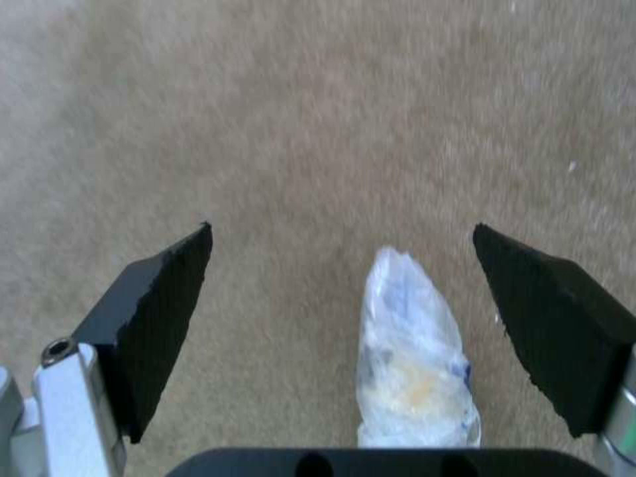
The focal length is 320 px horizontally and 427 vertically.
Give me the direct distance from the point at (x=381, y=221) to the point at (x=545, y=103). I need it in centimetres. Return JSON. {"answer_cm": 15.4}
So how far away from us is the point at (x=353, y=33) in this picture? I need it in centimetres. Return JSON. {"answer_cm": 30.8}
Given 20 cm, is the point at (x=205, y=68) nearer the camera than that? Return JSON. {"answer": false}
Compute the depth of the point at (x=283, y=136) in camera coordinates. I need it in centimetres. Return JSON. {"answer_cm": 29.6}
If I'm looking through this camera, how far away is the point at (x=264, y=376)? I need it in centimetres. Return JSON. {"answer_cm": 25.1}
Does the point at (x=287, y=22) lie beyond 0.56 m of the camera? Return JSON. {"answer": false}
